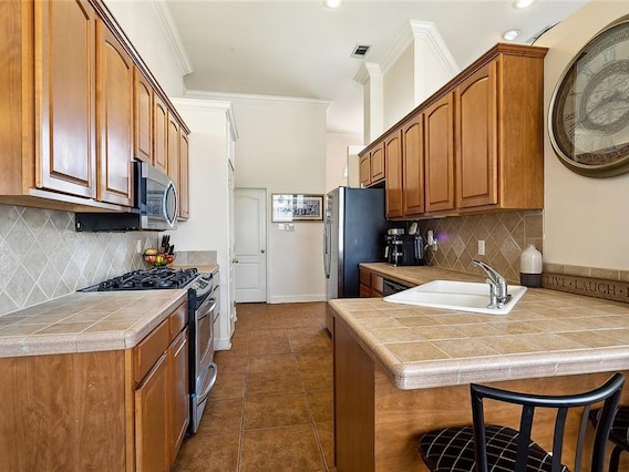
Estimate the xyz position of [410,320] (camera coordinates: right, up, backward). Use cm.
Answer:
(35, -31, -125)

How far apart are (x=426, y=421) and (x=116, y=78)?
7.11 feet

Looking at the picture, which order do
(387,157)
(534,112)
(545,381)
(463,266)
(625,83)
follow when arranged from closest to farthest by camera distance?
(545,381), (625,83), (534,112), (463,266), (387,157)

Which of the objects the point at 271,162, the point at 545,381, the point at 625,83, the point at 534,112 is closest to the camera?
the point at 545,381

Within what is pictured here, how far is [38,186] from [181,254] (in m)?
2.46

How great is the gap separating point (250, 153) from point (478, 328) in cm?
530

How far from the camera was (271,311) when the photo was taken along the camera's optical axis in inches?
209

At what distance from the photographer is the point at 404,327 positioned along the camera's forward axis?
45.9 inches

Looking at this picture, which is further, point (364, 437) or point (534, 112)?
point (534, 112)

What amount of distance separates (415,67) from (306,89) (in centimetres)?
226

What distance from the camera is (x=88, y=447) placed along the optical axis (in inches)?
48.9

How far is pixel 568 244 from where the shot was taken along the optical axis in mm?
1845

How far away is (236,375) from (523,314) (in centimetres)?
242

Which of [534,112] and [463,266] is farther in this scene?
[463,266]

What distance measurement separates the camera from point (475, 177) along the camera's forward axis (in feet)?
7.17

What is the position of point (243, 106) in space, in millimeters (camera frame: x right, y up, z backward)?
(-1197, 2182, -5862)

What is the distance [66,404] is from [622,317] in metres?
2.06

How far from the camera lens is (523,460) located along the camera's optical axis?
2.43ft

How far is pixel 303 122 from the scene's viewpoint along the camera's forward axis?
601 cm

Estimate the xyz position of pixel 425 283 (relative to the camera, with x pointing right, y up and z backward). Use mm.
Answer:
(752, -317, -2280)

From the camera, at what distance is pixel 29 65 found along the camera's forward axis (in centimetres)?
118

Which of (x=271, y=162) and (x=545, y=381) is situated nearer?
(x=545, y=381)

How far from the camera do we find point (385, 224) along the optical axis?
12.3ft
